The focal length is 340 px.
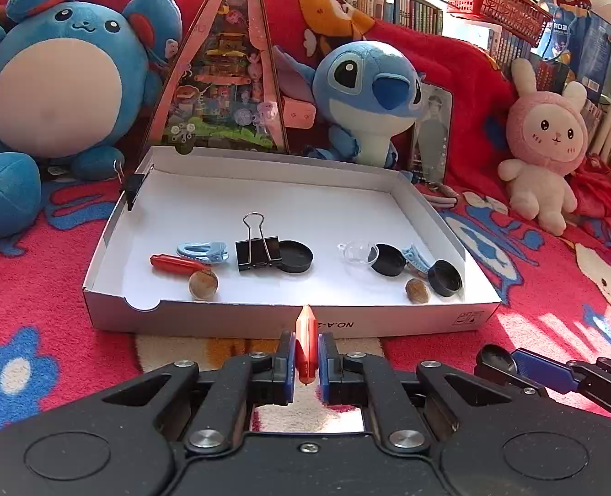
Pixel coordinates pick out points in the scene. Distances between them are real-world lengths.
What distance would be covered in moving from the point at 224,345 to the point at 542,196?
1.885 ft

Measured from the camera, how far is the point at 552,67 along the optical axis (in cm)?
50.9

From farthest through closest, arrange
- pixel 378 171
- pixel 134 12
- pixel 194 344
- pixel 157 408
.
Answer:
pixel 378 171, pixel 134 12, pixel 194 344, pixel 157 408

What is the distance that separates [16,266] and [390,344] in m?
0.297

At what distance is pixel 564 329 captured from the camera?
0.287 metres

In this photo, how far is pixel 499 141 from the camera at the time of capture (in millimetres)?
547

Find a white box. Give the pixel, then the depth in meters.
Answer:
(201,318), 0.189 meters

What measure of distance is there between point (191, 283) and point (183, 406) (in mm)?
147

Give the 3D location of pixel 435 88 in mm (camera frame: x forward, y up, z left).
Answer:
(479, 259, -208)

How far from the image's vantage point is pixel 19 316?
0.168 meters

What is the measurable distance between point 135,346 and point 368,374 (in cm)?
15.6

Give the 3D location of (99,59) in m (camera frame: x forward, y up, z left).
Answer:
(0.252, 0.186, 0.202)

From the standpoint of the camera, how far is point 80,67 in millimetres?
240

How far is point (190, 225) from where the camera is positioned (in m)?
0.288

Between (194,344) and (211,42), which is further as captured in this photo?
(211,42)

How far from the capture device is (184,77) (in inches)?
12.54

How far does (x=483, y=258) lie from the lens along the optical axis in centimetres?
36.0

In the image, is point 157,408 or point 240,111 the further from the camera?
point 240,111
